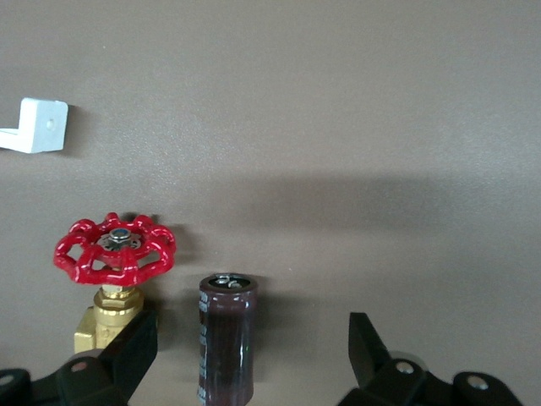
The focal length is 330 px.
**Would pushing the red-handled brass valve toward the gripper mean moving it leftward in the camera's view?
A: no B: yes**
A

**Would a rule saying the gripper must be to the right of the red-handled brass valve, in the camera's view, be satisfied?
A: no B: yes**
B

